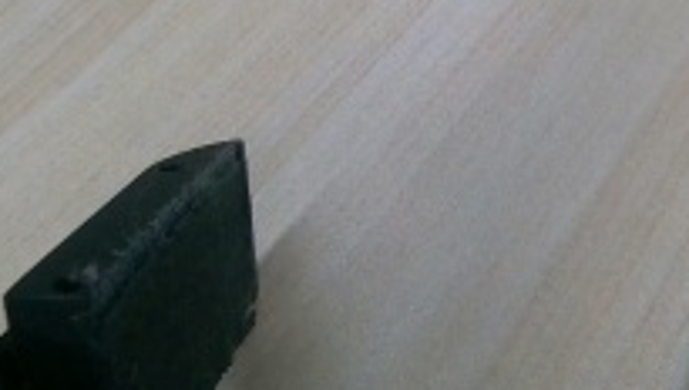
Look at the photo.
What's the range from the camera to the spot at pixel (247, 122) (cm)? No need to be exact. Answer in JSON.
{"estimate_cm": 12}
What's the range from the camera to the spot at pixel (381, 274) (cm)? No need to be exact. Answer in JSON.
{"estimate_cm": 11}
What's the range from the camera to the spot at pixel (603, 15) (cm)? No need to be exact. Answer in JSON.
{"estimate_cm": 12}
What's the range from the camera to the spot at pixel (75, 152) (cm)? No need to be exact. Answer in JSON.
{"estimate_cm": 12}
What's the range from the camera to the spot at pixel (381, 307) (cm)? No need to be exact. Answer in JSON.
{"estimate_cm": 11}
What's the range from the camera to the spot at pixel (683, 142) (cm)? No need to be exact. Answer in JSON.
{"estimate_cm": 11}
